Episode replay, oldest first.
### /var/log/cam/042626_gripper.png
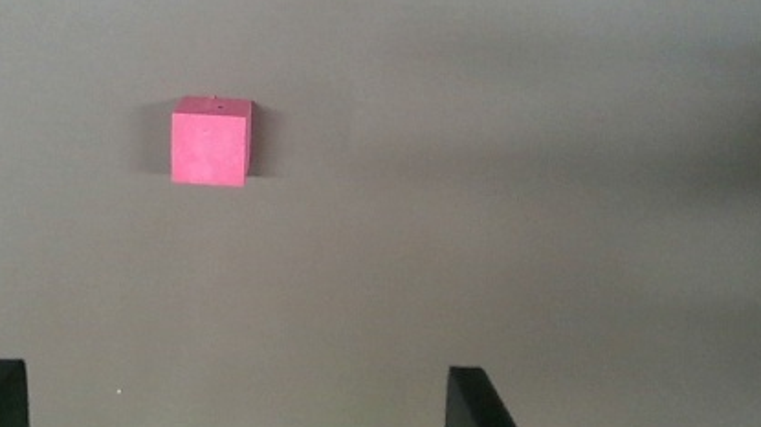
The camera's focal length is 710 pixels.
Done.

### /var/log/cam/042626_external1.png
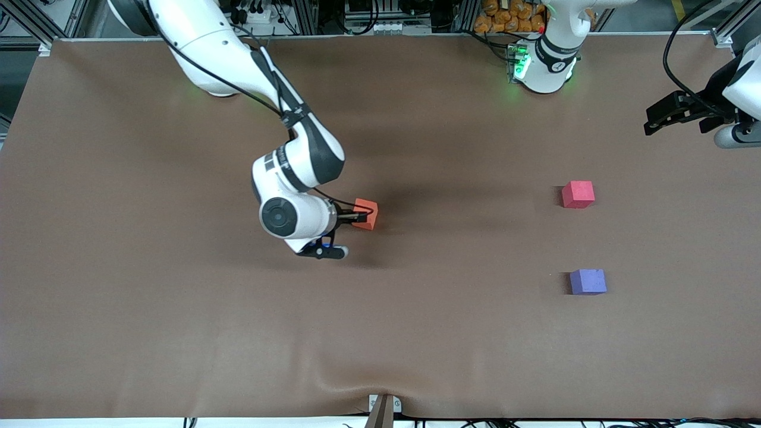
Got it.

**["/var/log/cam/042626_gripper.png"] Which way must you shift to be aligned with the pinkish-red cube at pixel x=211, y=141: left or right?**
left

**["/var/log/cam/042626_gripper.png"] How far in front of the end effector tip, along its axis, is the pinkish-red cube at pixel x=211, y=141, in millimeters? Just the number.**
412

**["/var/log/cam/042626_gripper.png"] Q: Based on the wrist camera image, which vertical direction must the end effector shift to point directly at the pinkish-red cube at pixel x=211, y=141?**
up

